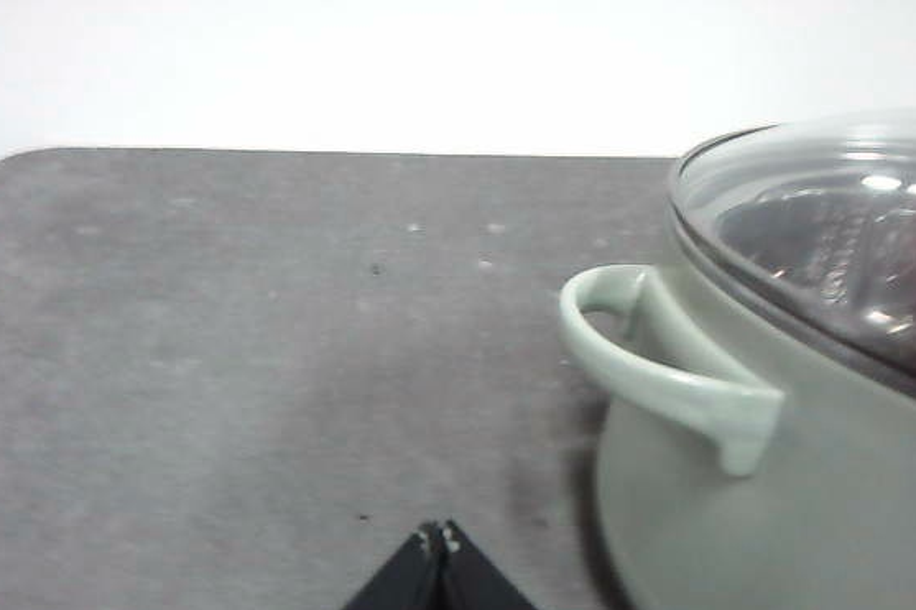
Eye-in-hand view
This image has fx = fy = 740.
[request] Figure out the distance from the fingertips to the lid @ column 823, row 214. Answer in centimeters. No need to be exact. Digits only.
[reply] 23
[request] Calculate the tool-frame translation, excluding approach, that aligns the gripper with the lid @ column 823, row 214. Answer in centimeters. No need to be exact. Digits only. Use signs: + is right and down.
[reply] [15, -4]
